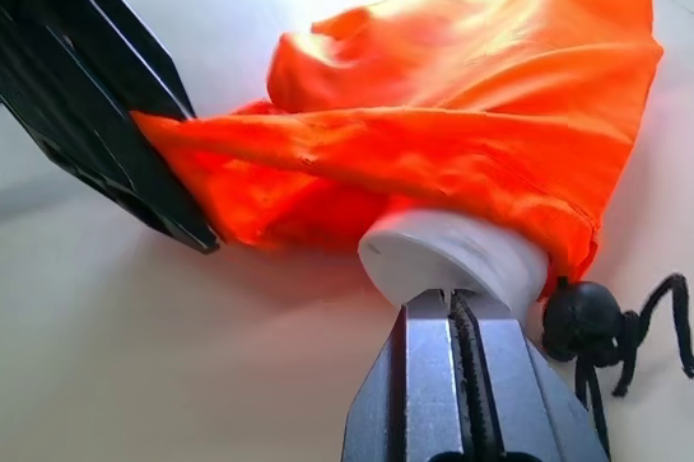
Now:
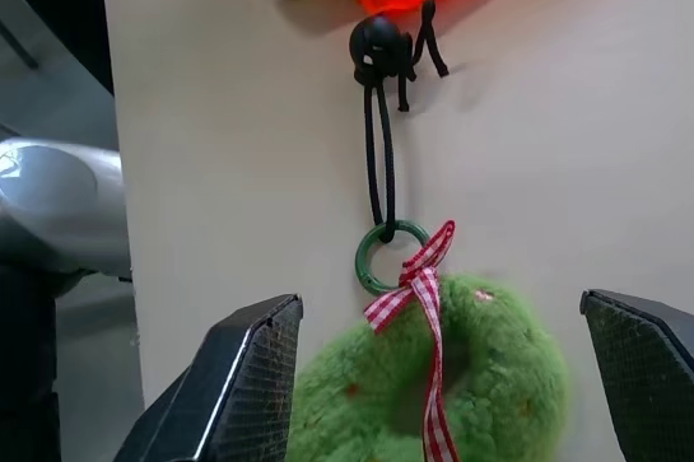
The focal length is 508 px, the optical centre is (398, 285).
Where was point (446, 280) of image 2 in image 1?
out of view
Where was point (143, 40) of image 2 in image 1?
out of view
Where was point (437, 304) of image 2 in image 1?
out of view
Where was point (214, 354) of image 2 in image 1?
on the gripper
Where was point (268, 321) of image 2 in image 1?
on the gripper
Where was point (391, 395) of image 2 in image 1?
out of view
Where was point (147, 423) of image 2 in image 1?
on the gripper
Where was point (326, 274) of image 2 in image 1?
out of view
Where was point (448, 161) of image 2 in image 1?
out of view
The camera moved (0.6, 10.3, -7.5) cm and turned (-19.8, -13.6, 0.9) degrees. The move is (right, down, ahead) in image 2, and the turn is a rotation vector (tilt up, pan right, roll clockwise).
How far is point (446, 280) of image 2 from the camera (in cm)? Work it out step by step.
In image 1: out of view, so can't triangulate
Depth by eye ~ 13.2 cm
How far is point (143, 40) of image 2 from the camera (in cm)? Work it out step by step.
In image 1: out of view, so can't triangulate
Depth by eye ~ 20.3 cm
